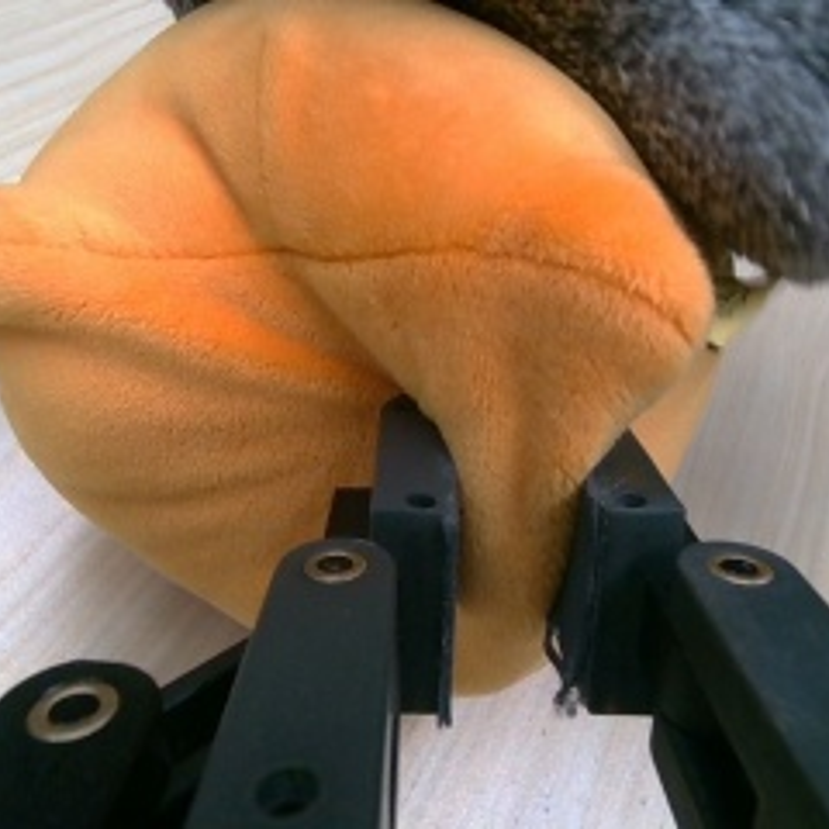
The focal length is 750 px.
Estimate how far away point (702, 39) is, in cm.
9.7
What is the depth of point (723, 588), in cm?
6.8
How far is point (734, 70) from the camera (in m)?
0.097
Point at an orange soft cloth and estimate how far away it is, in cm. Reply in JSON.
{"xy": [340, 215], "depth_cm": 8.7}
